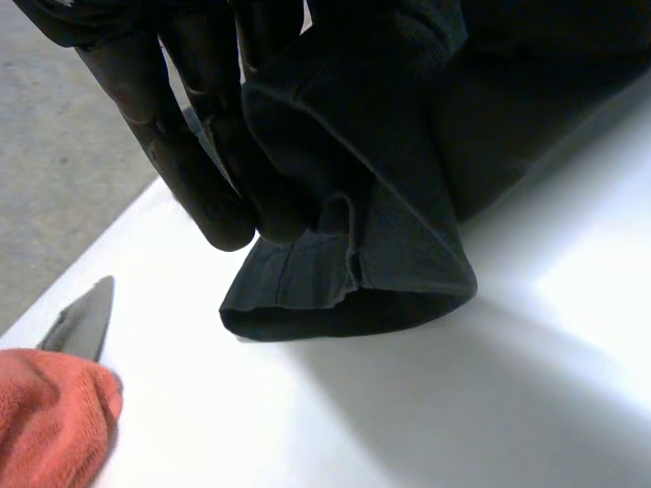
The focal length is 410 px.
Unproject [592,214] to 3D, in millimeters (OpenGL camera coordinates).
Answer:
(120, 13, -180)

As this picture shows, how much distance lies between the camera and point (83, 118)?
21.40 inches

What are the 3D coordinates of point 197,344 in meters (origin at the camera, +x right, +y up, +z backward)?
(-0.085, -0.067, -0.271)

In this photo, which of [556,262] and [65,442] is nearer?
[556,262]

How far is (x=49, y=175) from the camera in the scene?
540 mm

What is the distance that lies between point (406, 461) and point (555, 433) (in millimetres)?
53

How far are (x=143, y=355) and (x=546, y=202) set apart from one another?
28.3 centimetres

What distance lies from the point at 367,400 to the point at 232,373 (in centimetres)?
9.2

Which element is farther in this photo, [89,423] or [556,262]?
[89,423]

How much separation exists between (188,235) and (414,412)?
1.001 ft

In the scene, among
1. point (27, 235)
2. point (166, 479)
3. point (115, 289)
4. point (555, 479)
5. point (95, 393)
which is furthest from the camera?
point (27, 235)

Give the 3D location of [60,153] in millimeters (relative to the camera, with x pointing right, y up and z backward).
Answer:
(-352, 120, -541)

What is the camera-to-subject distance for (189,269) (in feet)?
1.149

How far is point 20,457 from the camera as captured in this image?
0.220 meters

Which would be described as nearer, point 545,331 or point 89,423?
point 545,331

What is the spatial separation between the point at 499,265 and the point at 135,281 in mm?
343

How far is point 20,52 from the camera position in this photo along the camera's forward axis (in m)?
0.492

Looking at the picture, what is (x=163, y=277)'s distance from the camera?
0.370m

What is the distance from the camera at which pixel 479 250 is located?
0.657ft

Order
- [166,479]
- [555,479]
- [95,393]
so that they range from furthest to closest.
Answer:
[95,393] > [166,479] > [555,479]

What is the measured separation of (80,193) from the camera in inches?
22.27

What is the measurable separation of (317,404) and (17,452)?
173mm

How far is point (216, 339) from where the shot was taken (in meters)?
0.263
